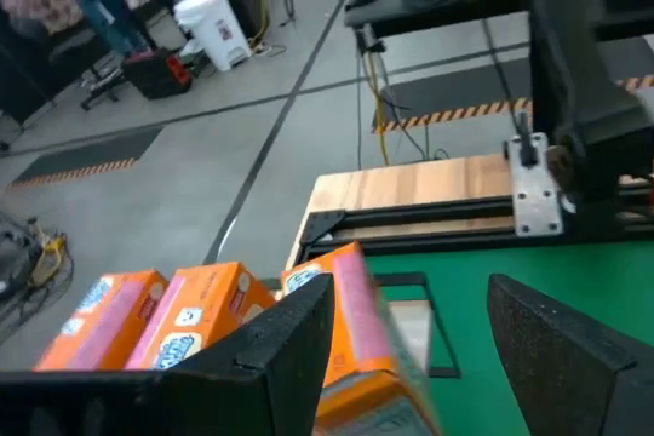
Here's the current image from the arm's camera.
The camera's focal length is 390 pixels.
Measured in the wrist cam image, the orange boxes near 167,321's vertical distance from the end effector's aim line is 5.6 cm down.
